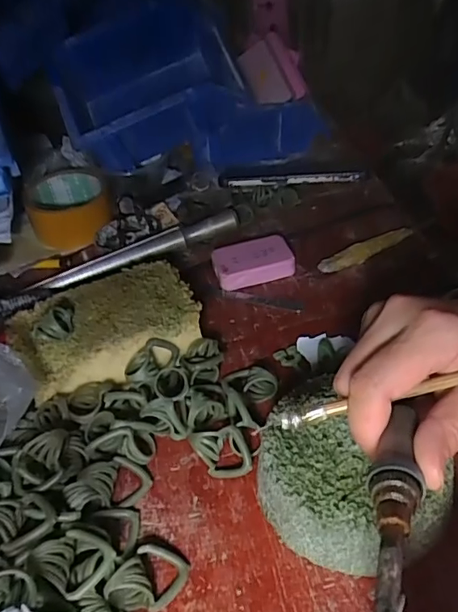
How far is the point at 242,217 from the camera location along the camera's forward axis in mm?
527

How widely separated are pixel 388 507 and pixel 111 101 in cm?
55.3

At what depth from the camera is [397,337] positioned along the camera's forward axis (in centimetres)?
23.4

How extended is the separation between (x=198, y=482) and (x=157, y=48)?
439 millimetres

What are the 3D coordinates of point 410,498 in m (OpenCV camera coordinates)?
(0.071, 0.075, 0.188)

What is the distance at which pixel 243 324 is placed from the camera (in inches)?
16.30

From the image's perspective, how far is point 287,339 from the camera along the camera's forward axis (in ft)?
1.30

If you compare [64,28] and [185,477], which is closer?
[185,477]

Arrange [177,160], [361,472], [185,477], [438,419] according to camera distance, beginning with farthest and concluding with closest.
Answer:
[177,160] > [185,477] > [361,472] > [438,419]

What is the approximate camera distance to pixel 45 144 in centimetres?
61.0

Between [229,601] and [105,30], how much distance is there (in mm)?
512

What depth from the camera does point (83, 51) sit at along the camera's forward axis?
1.677ft

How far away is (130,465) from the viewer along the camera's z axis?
31.1 cm

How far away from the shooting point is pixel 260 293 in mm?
446

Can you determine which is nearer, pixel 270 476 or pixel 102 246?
pixel 270 476

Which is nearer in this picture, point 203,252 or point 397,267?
point 397,267

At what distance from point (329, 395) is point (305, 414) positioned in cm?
5.5

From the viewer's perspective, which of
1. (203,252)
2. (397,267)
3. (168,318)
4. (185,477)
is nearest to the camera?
(185,477)

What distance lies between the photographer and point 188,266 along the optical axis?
48.7 cm

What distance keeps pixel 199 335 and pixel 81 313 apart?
90mm

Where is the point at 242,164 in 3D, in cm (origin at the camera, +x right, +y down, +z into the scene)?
(1.8, -17.6, 62.6)

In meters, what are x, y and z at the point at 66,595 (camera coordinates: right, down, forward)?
(-0.079, 0.141, 0.240)

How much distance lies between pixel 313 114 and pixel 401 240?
23.7 centimetres
